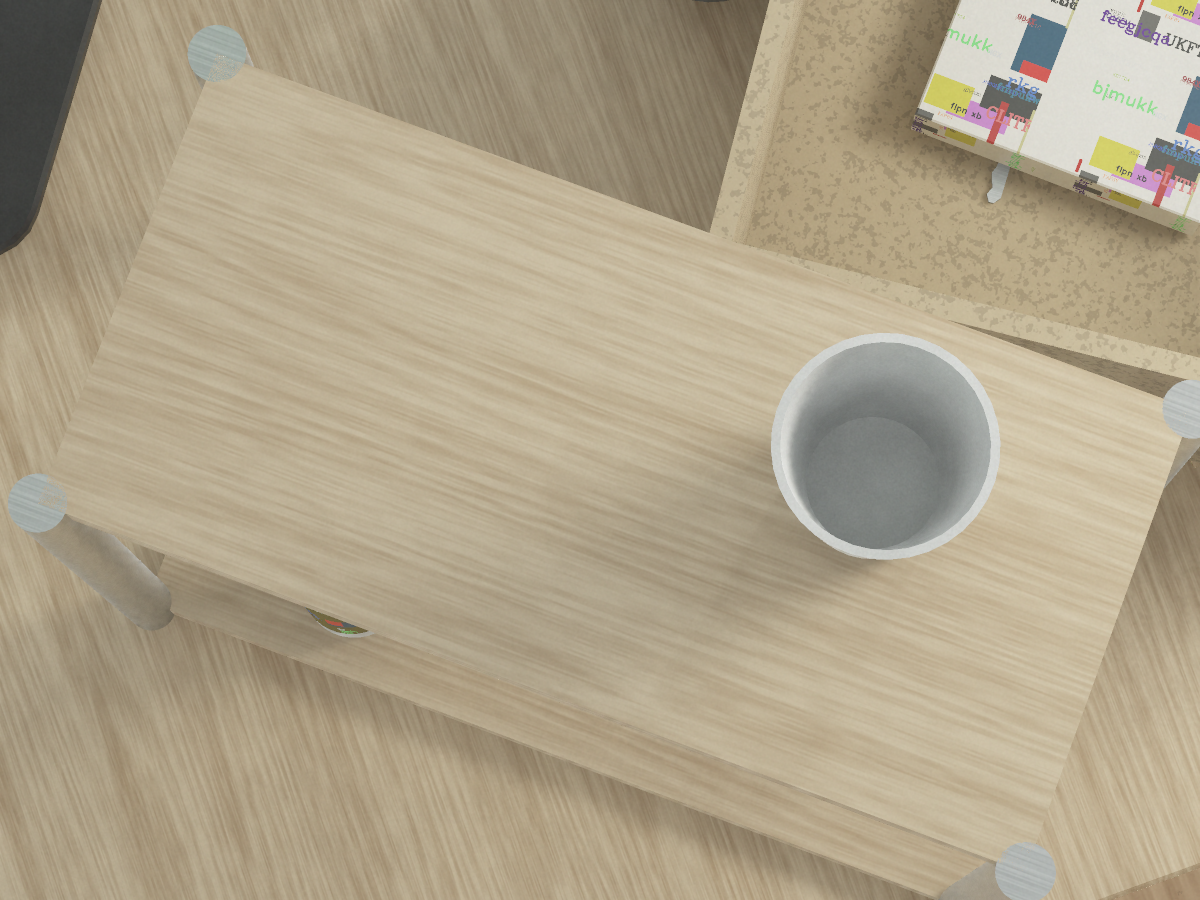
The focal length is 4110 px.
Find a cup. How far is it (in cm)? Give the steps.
Location: (885, 446)
Edges: (771, 446), (999, 446)
Apparent size = 999 - 771 = 228 px
Actual size ≈ 7.2 cm
Distance from the camera = focal length · actual size / apparent size = 4110 · 7.2 / 228 = 129.8 cm
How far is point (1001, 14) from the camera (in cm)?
170.0
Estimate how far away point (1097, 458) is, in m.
1.391
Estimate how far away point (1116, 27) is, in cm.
169.8
